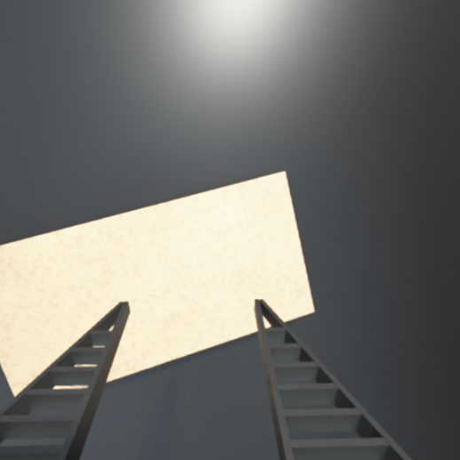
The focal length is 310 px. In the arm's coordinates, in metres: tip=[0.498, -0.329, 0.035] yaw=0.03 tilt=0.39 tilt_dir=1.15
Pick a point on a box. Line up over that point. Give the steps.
Box: pixel (152, 265)
Where the gripper would land: (179, 268)
Error right in the picture ≈ -0.017 m
Error up in the picture ≈ 0.003 m
Picture right, in the arm's axes = (cos(yaw), sin(yaw)) = (cos(0.03), sin(0.03)) = (1.000, 0.030)
Picture up, in the arm's axes = (-sin(yaw), cos(yaw)) = (-0.030, 1.000)
Move = error right × picture right + error up × picture up = -0.017 × (1.000, 0.030) + 0.003 × (-0.030, 1.000) = (-0.017, 0.002) m
Target = tip + move = (0.498, -0.329) + (-0.017, 0.002) = (0.481, -0.327) m
Length of the move = √((-0.017)² + 0.002²) = 0.017 m
Lined up already (within 0.02 m)? 0.017 < 0.02, so yes
